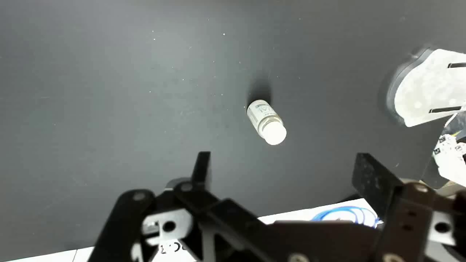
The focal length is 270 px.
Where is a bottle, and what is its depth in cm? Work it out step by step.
Location: (266, 120)
Edge pixels: (256, 130), (276, 114)
Size in pixels = √((276 − 256)² + (130 − 114)²) = 26 px
Physical size ≈ 4.8 cm
Depth = focal length × physical size / size in pixels = 270 × 4.8 / 26 = 49.8 cm
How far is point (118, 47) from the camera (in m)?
0.450
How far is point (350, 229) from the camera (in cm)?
9.3
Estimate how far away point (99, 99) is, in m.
0.486
